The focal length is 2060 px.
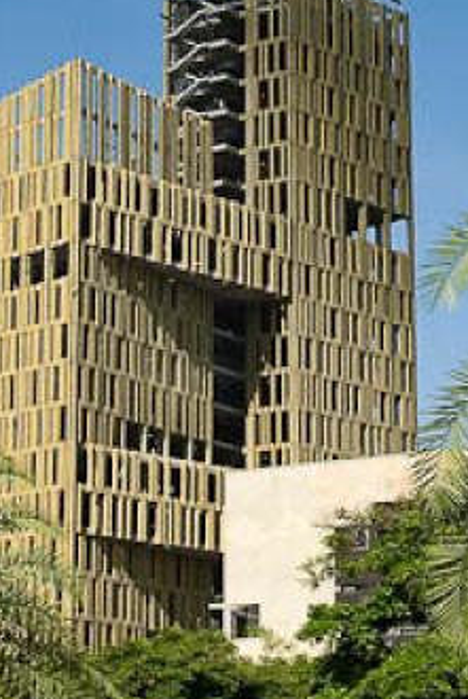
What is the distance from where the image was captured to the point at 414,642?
3877cm

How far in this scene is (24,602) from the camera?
27.3 meters

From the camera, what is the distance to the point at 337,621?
41800 millimetres

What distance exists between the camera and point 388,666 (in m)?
38.0

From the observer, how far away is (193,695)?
43.3 metres

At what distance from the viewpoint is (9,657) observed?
26.9 meters
